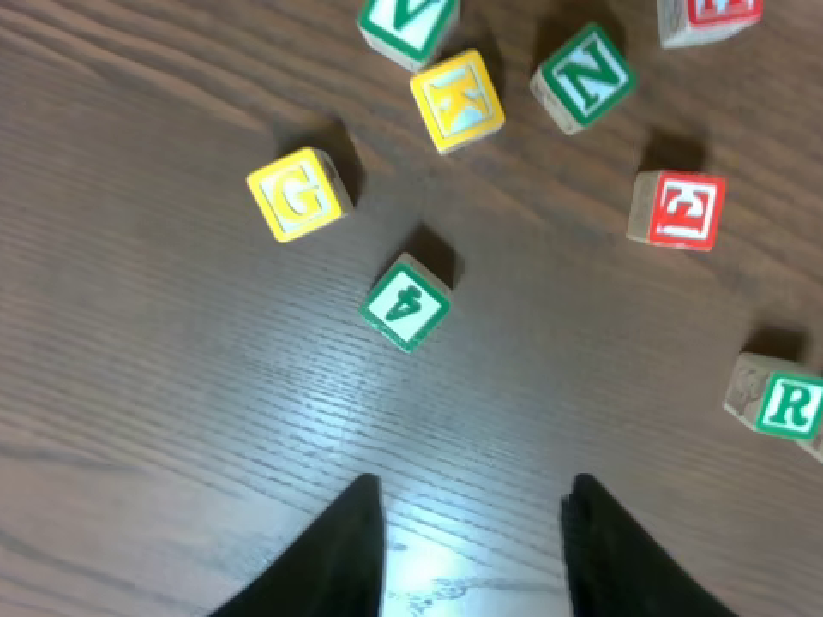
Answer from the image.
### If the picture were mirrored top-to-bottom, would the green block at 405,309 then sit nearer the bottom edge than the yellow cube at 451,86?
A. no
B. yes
A

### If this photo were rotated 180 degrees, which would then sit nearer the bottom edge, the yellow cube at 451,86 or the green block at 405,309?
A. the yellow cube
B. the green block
A

